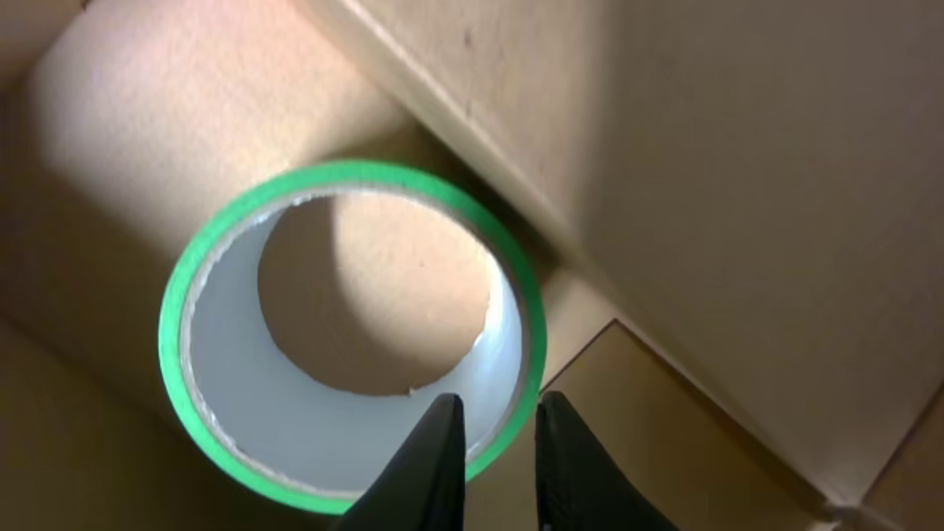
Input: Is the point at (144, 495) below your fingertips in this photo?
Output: Yes.
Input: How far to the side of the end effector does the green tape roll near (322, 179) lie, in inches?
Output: It's 1.5 in to the left.
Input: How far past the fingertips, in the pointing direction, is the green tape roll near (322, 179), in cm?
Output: 3.3 cm forward.
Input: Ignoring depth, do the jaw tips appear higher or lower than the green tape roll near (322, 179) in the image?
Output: In the image, the jaw tips appear lower than the green tape roll near (322, 179).
